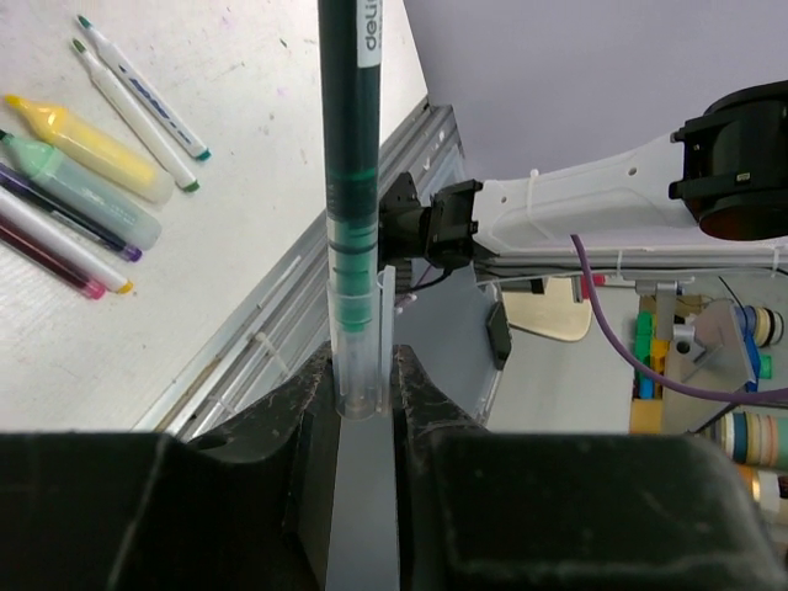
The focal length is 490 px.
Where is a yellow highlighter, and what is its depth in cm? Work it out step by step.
Position in the image: (100, 153)
Edge pixels: (78, 162), (98, 129)
Apparent span = sqrt((98 - 78)**2 + (162 - 129)**2) = 39 px
Real span ~ 2.3 cm
Distance from the camera = focal length * real span / apparent span = 490 * 2.3 / 39 = 28.9 cm
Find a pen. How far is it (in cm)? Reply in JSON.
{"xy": [64, 209], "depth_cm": 28.2}
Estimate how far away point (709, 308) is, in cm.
95.4
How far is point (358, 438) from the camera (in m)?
0.512
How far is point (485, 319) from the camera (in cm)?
97.0
